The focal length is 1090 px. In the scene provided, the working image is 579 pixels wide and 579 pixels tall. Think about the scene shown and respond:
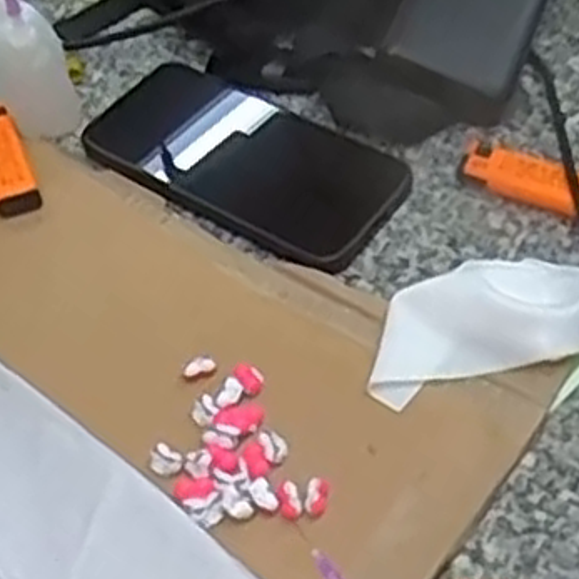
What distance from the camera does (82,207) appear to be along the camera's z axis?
53.2 cm

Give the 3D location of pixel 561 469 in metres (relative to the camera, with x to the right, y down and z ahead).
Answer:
(0.108, 0.071, 0.436)

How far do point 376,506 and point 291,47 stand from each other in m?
0.287

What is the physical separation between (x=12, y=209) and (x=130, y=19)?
173mm

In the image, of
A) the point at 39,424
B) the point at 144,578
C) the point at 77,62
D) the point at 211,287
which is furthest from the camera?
the point at 77,62

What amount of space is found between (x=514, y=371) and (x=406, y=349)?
46 millimetres

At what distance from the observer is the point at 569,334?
45.2 cm

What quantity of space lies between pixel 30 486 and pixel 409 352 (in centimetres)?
16.3

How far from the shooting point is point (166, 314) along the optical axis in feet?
1.640

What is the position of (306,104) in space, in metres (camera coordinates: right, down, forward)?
(0.009, -0.101, 0.582)

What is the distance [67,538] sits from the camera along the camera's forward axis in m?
0.413

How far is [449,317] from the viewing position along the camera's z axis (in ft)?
1.525

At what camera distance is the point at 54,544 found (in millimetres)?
412

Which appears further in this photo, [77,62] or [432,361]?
[77,62]

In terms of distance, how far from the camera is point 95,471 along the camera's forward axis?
42.8 cm

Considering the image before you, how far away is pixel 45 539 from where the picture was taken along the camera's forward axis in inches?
16.29

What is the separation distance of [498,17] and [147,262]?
0.792ft

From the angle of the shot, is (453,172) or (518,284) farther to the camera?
(453,172)

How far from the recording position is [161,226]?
53.0 centimetres

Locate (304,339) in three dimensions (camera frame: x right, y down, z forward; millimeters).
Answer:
(7, 22, 481)

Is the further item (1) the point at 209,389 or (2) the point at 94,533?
(1) the point at 209,389

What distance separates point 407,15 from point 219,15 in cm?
10.9

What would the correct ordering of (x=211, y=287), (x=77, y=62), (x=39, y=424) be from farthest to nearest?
(x=77, y=62) → (x=211, y=287) → (x=39, y=424)
